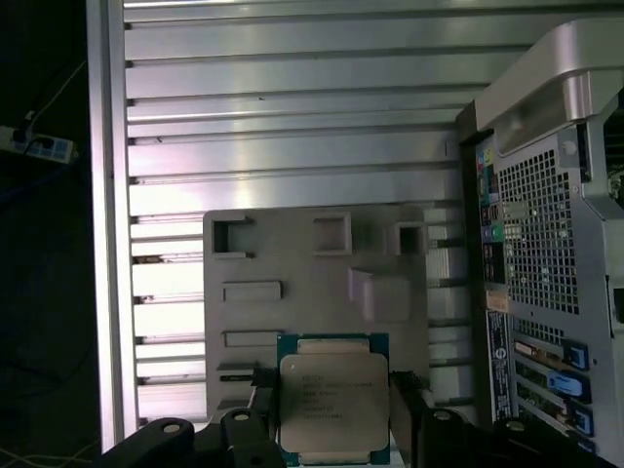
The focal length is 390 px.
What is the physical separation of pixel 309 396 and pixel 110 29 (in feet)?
1.373

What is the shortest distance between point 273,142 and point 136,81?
5.99 inches

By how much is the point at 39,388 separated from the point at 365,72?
1.338m

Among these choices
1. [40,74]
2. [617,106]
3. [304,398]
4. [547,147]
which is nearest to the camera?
[304,398]

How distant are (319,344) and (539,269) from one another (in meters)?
0.215

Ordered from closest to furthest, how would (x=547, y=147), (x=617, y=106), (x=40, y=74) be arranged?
(x=617, y=106), (x=547, y=147), (x=40, y=74)

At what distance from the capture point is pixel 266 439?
0.313ft

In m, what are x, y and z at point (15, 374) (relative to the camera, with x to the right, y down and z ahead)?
(-0.909, 0.417, 1.167)

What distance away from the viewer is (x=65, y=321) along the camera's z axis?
1.172 meters

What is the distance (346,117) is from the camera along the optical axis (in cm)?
39.0

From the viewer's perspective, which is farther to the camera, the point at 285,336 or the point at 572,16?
the point at 572,16

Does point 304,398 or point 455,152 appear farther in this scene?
point 455,152

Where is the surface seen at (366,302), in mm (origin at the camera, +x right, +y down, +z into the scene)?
(34, 40, 242)

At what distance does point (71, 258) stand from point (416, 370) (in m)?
1.161

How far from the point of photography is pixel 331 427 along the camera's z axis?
144mm

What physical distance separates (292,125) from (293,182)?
2.31 inches

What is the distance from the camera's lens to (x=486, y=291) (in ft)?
1.199

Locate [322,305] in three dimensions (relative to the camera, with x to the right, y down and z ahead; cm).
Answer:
(1.0, 6.5, 37.6)

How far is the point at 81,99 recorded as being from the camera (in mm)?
1200

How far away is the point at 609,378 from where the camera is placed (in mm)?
220

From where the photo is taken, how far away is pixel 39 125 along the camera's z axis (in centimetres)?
119.0

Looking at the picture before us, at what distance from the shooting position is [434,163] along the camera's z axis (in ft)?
1.281

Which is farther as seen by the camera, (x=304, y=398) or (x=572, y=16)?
(x=572, y=16)
